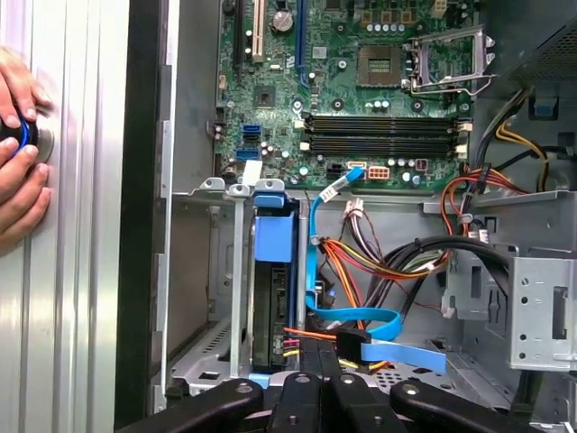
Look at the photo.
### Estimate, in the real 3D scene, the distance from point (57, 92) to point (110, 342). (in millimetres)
280 millimetres

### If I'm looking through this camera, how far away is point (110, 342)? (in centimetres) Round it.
38 centimetres

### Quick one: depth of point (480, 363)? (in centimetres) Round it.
30 centimetres

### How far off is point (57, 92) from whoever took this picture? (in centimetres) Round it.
39 centimetres

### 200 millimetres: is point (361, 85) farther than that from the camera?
Yes

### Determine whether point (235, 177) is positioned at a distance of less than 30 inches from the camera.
Yes

